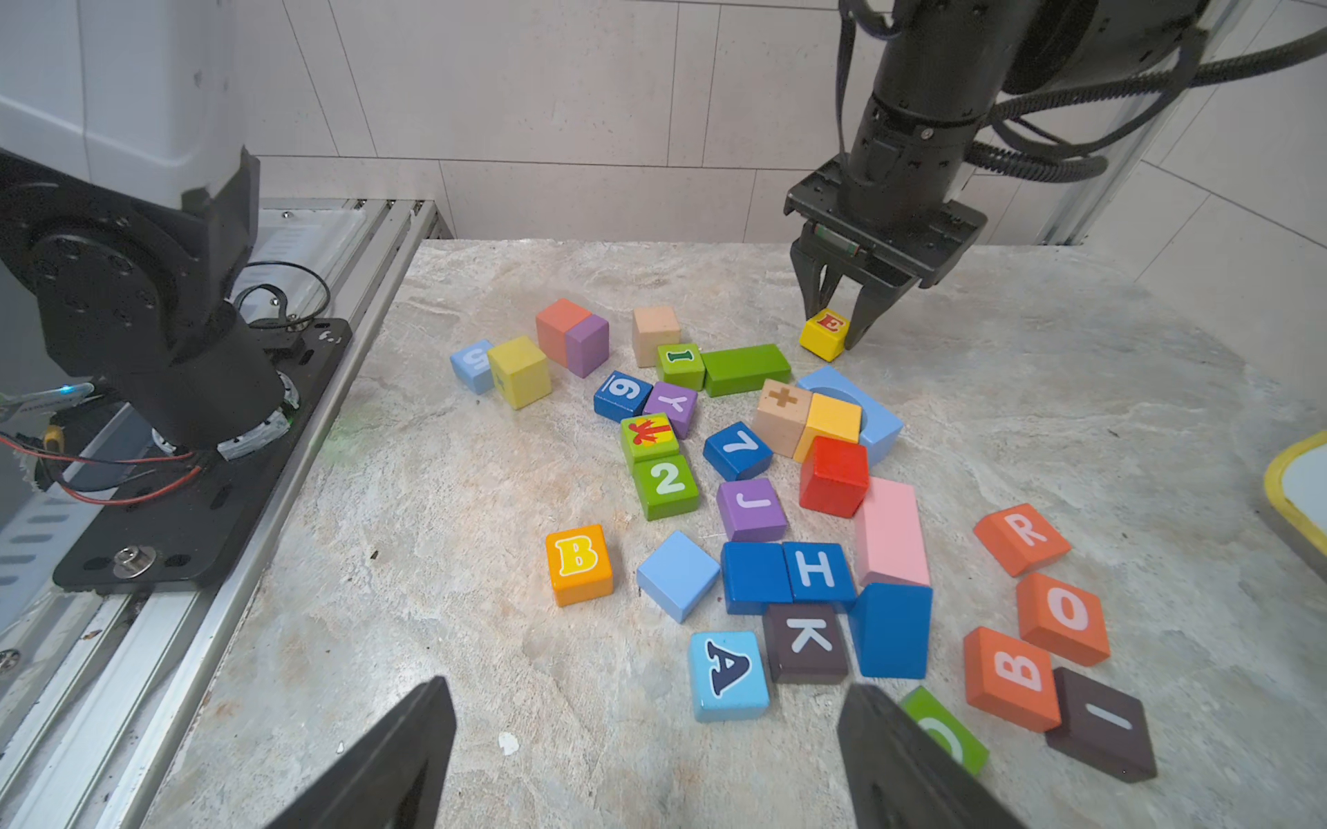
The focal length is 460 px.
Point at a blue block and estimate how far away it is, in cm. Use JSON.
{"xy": [730, 692], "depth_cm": 19.4}
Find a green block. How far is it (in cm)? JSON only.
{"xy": [739, 369], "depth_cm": 33.2}
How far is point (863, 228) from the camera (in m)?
0.280
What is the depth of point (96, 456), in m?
0.263
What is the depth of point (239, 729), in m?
0.196
